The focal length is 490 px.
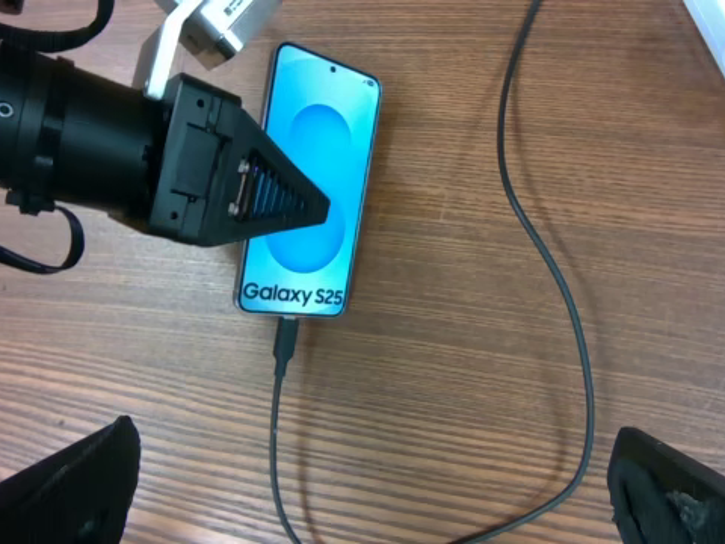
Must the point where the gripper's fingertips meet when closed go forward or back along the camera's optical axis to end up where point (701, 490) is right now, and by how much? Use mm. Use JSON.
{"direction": "back", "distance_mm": 26}

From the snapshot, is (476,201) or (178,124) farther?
(476,201)

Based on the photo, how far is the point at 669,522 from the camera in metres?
0.076

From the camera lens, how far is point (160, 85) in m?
0.212

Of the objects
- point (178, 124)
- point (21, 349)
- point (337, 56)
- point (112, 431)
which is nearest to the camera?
point (112, 431)

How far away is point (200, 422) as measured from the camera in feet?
1.049

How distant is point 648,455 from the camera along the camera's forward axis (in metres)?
0.081

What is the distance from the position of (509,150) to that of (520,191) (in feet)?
0.085

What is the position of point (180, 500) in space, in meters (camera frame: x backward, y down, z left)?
(-0.319, 0.148, 0.117)

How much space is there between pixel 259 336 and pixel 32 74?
18.7 cm

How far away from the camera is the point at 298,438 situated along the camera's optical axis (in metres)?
0.307

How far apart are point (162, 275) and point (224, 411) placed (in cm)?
10.0

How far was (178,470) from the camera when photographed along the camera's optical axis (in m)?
0.320

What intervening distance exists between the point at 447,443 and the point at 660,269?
15.9 centimetres

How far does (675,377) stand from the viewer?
10.56 inches

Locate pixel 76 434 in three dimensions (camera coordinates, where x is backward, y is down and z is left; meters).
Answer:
(-0.337, 0.111, 0.195)

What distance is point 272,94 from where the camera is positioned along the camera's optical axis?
265mm

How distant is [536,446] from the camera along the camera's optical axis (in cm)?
28.0

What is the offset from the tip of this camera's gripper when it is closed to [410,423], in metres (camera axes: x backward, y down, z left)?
(-0.199, 0.057, -0.027)

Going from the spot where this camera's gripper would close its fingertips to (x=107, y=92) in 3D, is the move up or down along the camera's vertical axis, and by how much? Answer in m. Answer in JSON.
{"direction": "up", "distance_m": 0.105}

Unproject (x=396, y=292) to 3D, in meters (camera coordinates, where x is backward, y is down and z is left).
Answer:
(-0.302, 0.013, -0.021)

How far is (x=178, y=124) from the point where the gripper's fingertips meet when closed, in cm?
15.0

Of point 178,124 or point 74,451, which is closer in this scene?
point 74,451

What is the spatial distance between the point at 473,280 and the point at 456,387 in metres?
0.065

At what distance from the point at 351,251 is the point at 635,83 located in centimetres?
19.6

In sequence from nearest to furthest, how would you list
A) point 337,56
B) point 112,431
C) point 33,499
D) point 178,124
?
1. point 33,499
2. point 112,431
3. point 178,124
4. point 337,56

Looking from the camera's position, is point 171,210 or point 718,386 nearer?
point 171,210
